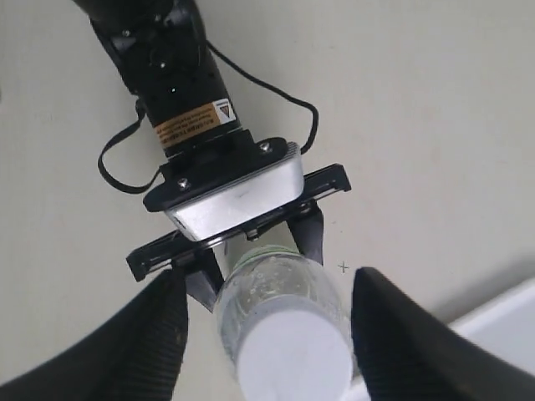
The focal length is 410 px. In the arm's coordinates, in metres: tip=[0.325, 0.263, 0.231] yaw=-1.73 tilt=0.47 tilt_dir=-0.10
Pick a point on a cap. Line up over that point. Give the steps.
Cap: at (292, 355)
Going straight down, the gripper lands at: (271, 278)
Offset right in the picture ≈ 0.007 m
Offset up in the picture ≈ -0.020 m
Picture right, in the arm's axes = (cos(yaw), sin(yaw)) = (cos(-1.73), sin(-1.73)) = (-0.159, -0.987)
Picture up, in the arm's axes = (-sin(yaw), cos(yaw)) = (0.987, -0.159)
Move = offset right × picture right + offset up × picture up = 0.007 × (-0.159, -0.987) + (-0.020) × (0.987, -0.159) = (-0.021, -0.004) m
New position = tip + move = (0.325, 0.263) + (-0.021, -0.004) = (0.304, 0.259) m
Length of the move = √((-0.021)² + (-0.004)²) = 0.021 m
Lined up before moving (within 0.02 m)? 0.021 ≥ 0.02, so no
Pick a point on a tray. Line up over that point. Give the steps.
Tray: at (501, 326)
Going straight down, the gripper lands at: (271, 278)
Offset right in the picture ≈ 0.208 m
Offset up in the picture ≈ -0.060 m
Picture right, in the arm's axes = (cos(yaw), sin(yaw)) = (cos(-1.73), sin(-1.73)) = (-0.159, -0.987)
Picture up, in the arm's axes = (-sin(yaw), cos(yaw)) = (0.987, -0.159)
Move = offset right × picture right + offset up × picture up = 0.208 × (-0.159, -0.987) + (-0.060) × (0.987, -0.159) = (-0.092, -0.196) m
New position = tip + move = (0.325, 0.263) + (-0.092, -0.196) = (0.233, 0.067) m
Length of the move = √((-0.092)² + (-0.196)²) = 0.217 m
Lined up before moving (within 0.02 m)? 0.217 ≥ 0.02, so no
